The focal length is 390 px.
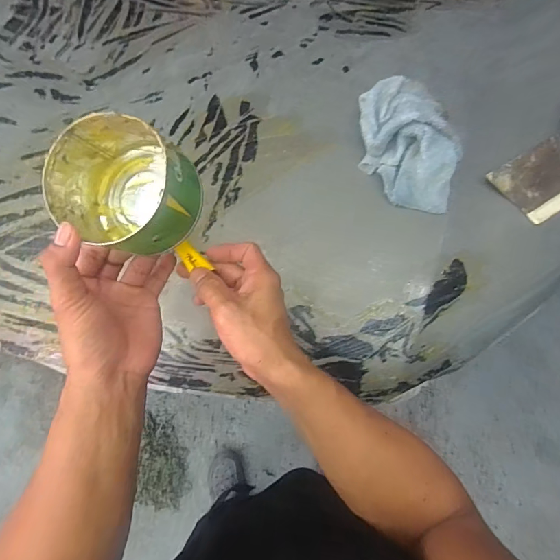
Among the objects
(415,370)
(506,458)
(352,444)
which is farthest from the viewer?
(506,458)

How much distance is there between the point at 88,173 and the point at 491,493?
4.899ft

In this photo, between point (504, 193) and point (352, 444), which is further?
point (504, 193)

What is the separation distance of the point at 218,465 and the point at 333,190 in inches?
42.00

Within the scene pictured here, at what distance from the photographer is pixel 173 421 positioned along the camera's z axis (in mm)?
1387

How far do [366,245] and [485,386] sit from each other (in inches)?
44.08

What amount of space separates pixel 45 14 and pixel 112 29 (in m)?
0.14

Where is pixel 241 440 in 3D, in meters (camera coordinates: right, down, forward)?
(-0.129, 0.555, 1.369)

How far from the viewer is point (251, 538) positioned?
415 millimetres

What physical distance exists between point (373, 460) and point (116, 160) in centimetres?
35.1

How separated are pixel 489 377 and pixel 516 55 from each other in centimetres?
108.7

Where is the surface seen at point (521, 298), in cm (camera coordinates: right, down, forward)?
(34.8, 2.7, 54.3)

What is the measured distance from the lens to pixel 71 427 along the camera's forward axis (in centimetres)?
31.2

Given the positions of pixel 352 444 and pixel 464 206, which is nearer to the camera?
pixel 352 444

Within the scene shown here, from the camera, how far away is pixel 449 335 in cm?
51.5

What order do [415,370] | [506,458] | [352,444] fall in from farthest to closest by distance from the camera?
[506,458] → [415,370] → [352,444]

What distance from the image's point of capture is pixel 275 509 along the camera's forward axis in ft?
1.41

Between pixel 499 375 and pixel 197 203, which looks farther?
pixel 499 375

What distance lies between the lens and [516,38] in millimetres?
660

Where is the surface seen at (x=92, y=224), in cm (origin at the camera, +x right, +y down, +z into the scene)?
(-16.3, -4.9, 35.4)

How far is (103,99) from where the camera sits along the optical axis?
647 mm

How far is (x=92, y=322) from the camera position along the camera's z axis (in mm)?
307

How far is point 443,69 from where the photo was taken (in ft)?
2.13
